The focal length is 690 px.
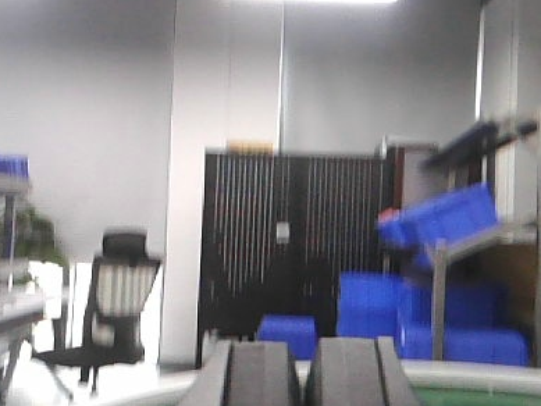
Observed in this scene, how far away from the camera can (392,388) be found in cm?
9.8

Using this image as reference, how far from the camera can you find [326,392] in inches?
3.78

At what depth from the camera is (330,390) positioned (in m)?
0.097

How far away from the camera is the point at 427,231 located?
2.656 meters

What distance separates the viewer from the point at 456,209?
265.4cm

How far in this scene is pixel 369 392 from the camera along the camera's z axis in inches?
3.81

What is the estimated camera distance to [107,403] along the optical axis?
127.4 cm
